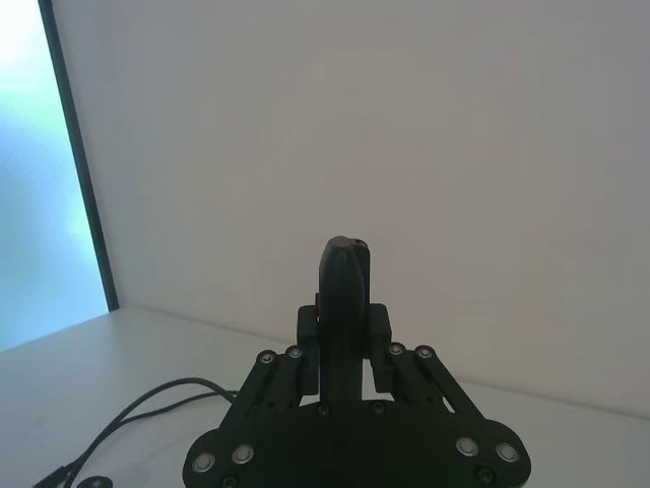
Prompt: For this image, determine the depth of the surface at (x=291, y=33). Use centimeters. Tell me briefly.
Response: Relative to the camera, the surface at (x=291, y=33) sits at a depth of 50.1 centimeters.

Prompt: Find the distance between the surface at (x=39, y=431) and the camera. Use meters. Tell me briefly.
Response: The camera sees the surface at (x=39, y=431) at a depth of 0.468 meters.

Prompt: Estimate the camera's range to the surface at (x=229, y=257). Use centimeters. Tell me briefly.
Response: Relative to the camera, the surface at (x=229, y=257) sits at a depth of 66.4 centimeters.

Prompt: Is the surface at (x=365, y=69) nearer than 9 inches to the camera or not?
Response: Nope.

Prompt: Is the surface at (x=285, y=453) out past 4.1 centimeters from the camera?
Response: Yep.

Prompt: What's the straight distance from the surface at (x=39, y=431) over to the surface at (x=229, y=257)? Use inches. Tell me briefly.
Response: The estimated distance from the surface at (x=229, y=257) to the surface at (x=39, y=431) is 13.1 inches.

